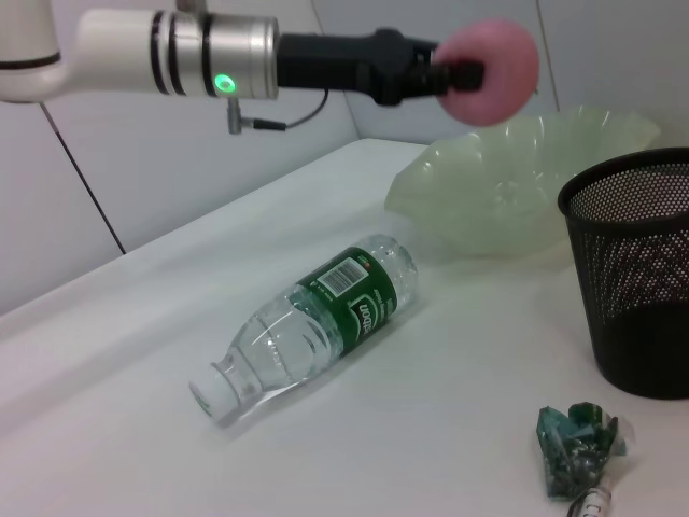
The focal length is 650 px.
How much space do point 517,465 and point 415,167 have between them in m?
0.34

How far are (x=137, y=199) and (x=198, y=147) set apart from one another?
109 mm

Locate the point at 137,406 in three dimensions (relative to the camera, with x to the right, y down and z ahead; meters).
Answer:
(-0.165, 0.113, 0.504)

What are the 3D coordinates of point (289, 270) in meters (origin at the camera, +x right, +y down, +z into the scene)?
(-0.061, 0.011, 0.637)

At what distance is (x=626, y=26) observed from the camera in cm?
51.9

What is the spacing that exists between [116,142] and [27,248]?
0.17m

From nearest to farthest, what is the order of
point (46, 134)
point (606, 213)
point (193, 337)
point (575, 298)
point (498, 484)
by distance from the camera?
1. point (498, 484)
2. point (606, 213)
3. point (575, 298)
4. point (193, 337)
5. point (46, 134)

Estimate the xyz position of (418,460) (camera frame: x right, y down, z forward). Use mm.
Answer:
(36, 109, 356)

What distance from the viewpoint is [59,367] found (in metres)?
0.61

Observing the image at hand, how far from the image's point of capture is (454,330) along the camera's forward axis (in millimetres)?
453

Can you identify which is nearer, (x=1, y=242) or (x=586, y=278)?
(x=586, y=278)

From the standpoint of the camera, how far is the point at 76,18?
78.3 centimetres

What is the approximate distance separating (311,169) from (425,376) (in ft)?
1.81

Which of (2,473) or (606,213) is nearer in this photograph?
(606,213)

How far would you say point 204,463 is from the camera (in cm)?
41.5

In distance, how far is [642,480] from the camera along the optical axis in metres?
0.30

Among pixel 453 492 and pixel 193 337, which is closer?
pixel 453 492

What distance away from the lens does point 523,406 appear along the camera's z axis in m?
0.37

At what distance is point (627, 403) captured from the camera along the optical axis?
1.126 ft

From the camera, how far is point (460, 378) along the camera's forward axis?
40.5 cm

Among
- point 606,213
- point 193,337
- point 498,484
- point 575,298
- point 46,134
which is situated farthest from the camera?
point 46,134

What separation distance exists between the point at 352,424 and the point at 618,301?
0.17 m

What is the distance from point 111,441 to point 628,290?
0.36 meters
